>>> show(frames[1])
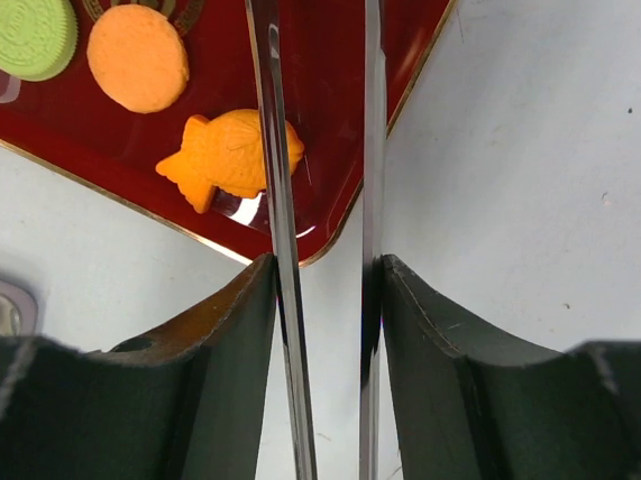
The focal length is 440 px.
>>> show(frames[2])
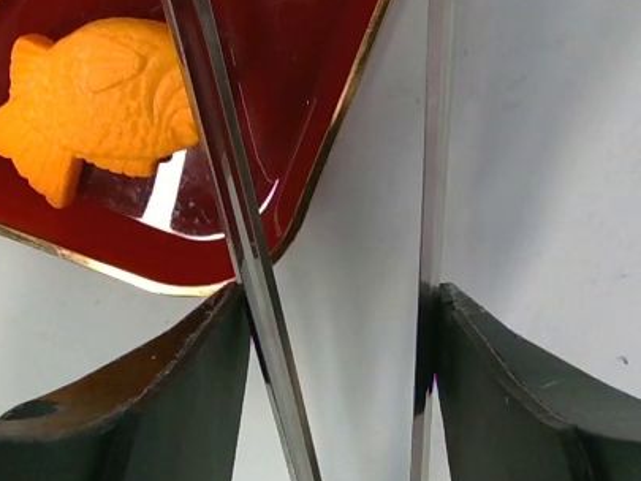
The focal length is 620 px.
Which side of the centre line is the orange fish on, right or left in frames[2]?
Left.

